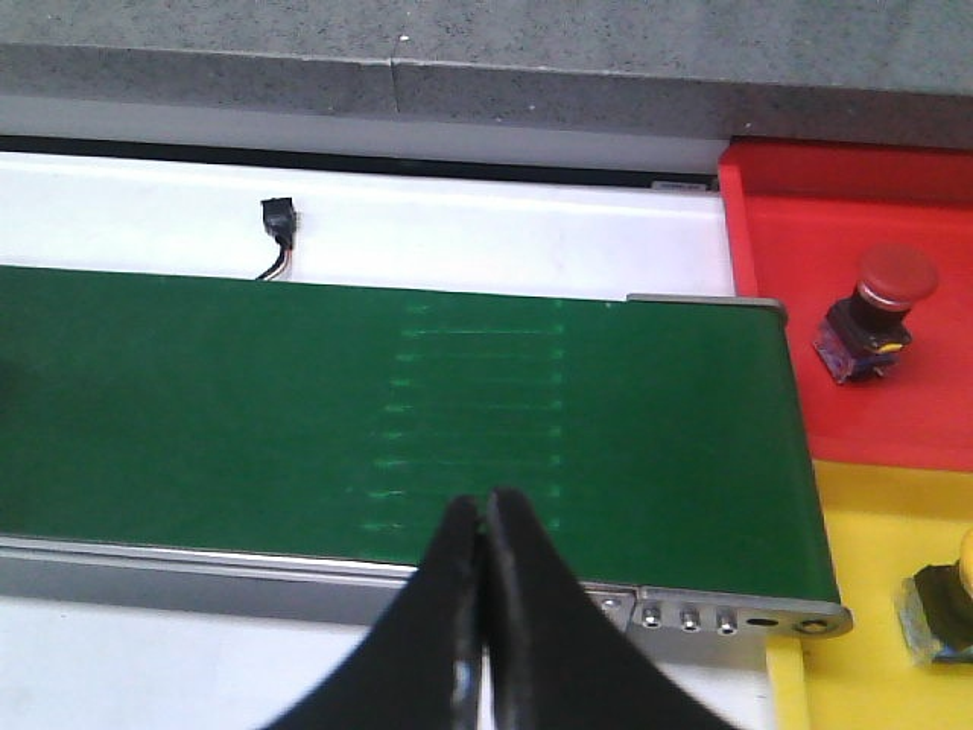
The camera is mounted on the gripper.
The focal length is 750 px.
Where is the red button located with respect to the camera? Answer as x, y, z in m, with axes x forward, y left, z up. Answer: [0.374, -0.208, 0.036]
